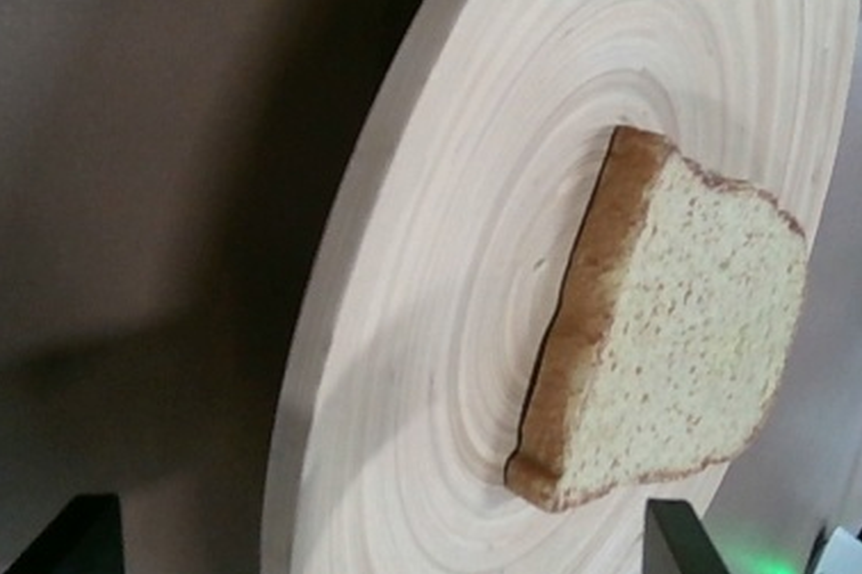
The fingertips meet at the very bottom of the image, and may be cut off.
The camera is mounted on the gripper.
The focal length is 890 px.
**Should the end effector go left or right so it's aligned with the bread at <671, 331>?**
right

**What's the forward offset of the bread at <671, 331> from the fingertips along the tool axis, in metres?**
0.135 meters

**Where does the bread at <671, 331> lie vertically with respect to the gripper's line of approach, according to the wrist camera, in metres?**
up: 0.012 meters

